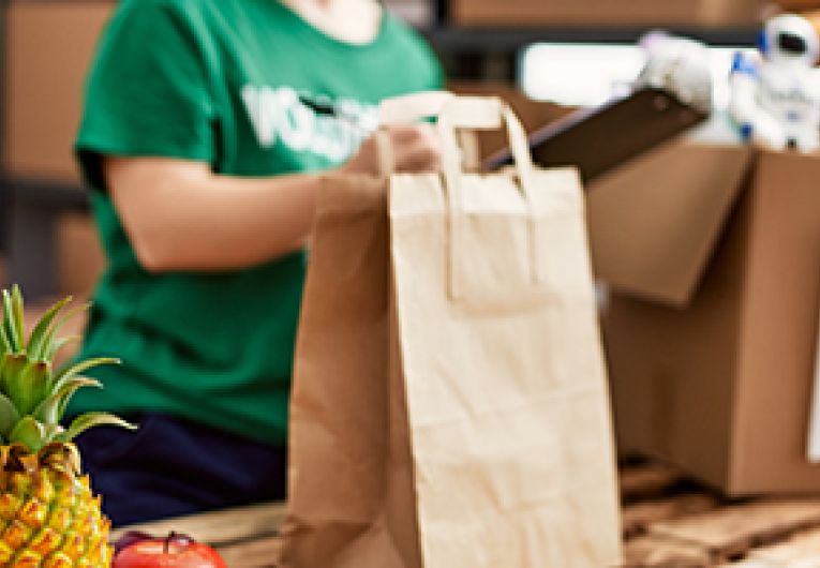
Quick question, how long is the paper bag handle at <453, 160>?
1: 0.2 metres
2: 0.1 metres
1
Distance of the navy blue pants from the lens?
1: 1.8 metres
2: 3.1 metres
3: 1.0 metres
1
